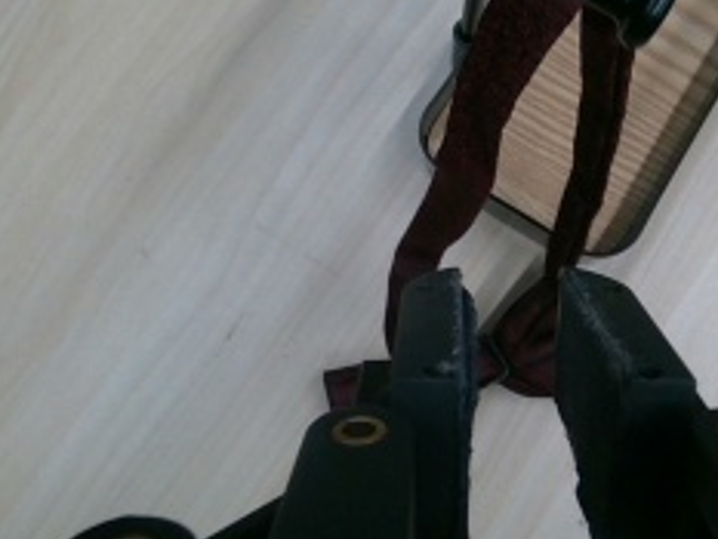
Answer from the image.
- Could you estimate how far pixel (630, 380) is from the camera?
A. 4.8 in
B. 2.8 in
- B. 2.8 in
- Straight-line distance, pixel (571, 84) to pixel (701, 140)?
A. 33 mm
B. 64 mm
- B. 64 mm
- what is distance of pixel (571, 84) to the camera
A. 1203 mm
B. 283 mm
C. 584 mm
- B. 283 mm
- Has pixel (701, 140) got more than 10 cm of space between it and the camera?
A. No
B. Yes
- B. Yes
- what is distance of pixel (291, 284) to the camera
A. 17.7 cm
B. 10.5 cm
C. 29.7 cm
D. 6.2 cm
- C. 29.7 cm
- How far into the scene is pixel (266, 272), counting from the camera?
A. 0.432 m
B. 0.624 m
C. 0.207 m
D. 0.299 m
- D. 0.299 m
